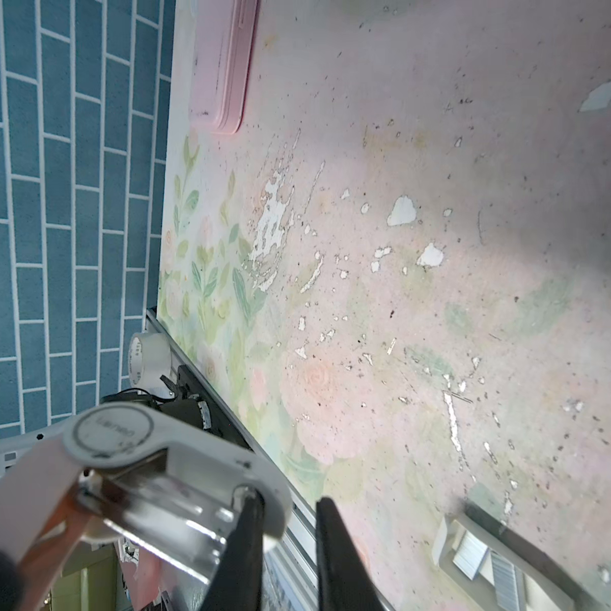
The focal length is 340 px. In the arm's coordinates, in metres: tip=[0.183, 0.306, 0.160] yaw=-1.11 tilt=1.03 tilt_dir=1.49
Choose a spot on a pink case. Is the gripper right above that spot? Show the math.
Pink case: pixel (217, 87)
Going straight down, the gripper lands at: (511, 419)
Error right in the image ~ -0.259 m
Error up in the image ~ 0.275 m
Image right, in the arm's axes = (cos(yaw), sin(yaw)) = (cos(-1.11), sin(-1.11)) = (0.445, -0.896)
Image up, in the arm's axes = (-sin(yaw), cos(yaw)) = (0.896, 0.445)
Move = error right * image right + error up * image up = -0.259 * (0.445, -0.896) + 0.275 * (0.896, 0.445) = (0.131, 0.354) m
Goal = tip + move = (0.183, 0.306) + (0.131, 0.354) = (0.314, 0.660) m
Distance to move = sqrt(0.131**2 + 0.354**2) = 0.377 m
Lined up (within 0.02 m)? 0.377 >= 0.02, so no
